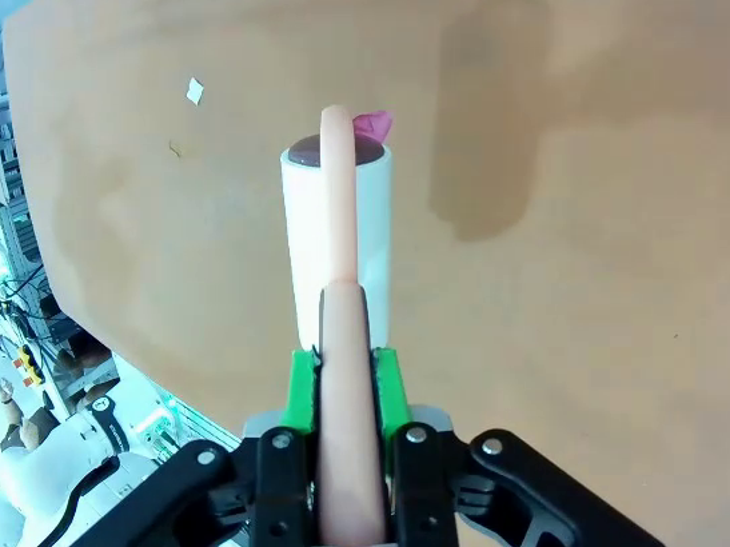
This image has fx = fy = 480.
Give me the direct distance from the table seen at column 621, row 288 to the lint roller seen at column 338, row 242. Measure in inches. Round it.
I'd say 7 inches.
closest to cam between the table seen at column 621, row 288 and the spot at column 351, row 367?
The spot at column 351, row 367 is closer to the camera.
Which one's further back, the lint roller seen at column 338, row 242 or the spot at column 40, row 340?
The spot at column 40, row 340, I'd say.
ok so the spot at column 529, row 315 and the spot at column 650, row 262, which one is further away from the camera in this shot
The spot at column 529, row 315, I'd say.
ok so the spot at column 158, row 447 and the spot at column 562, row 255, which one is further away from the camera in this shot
The spot at column 158, row 447, I'd say.
